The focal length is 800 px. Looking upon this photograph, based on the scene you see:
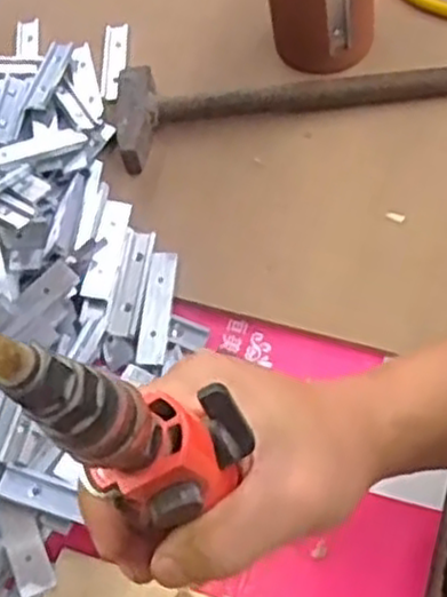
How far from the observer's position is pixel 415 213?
1.756 feet

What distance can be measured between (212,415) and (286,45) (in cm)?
37.0

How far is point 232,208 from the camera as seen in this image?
0.553 m

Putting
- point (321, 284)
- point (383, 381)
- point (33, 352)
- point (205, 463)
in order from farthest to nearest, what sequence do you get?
point (321, 284), point (383, 381), point (205, 463), point (33, 352)

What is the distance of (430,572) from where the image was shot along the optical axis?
0.442 m

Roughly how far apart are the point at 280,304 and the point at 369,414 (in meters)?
0.173

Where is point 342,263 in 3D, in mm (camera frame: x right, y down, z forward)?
(78, -23, 523)

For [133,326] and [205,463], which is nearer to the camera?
[205,463]

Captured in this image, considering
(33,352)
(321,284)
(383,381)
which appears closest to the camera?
(33,352)

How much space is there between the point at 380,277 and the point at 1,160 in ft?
0.875

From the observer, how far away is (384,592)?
1.445 ft

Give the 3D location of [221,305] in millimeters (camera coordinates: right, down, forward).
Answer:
(-1, 4, 526)

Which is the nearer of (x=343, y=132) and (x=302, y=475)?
(x=302, y=475)

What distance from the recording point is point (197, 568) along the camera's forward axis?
30.5 cm

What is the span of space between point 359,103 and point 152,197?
164mm

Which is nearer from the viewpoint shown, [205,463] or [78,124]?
[205,463]

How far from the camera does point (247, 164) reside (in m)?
0.569

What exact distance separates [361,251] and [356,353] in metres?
0.071

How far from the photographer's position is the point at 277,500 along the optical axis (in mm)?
306

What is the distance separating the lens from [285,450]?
317 millimetres

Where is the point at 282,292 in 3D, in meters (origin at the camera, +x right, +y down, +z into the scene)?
(0.039, -0.004, 0.519)

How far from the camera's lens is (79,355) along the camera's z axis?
503mm

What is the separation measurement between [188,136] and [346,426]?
1.013 feet
